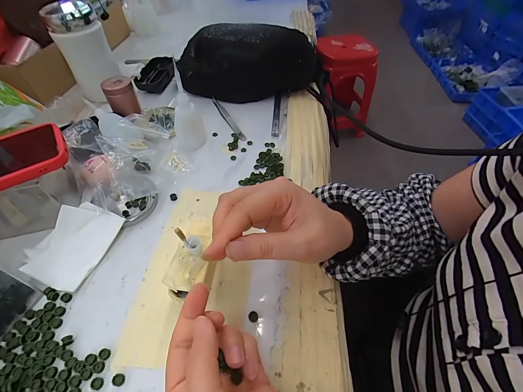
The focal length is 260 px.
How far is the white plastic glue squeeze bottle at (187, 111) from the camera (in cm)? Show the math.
Edges: (173, 56), (197, 149)
Real size parallel to the image plane ≈ 13.1 cm
Size in pixels = √((197 − 173)² + (149 − 56)²) = 96 px
Depth = focal length × real size ÷ size in pixels = 260 × 13.1 ÷ 96 = 35.5 cm
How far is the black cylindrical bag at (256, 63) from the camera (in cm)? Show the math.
Edges: (176, 63), (317, 63)
Real size parallel to the image plane ≈ 24.7 cm
Size in pixels = 317 − 176 = 141 px
Depth = focal length × real size ÷ size in pixels = 260 × 24.7 ÷ 141 = 45.5 cm
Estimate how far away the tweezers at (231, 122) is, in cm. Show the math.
Edges: (213, 98), (244, 141)
Real size parallel to the image plane ≈ 9.0 cm
Size in pixels = √((244 − 213)² + (141 − 98)²) = 53 px
Depth = focal length × real size ÷ size in pixels = 260 × 9.0 ÷ 53 = 44.2 cm
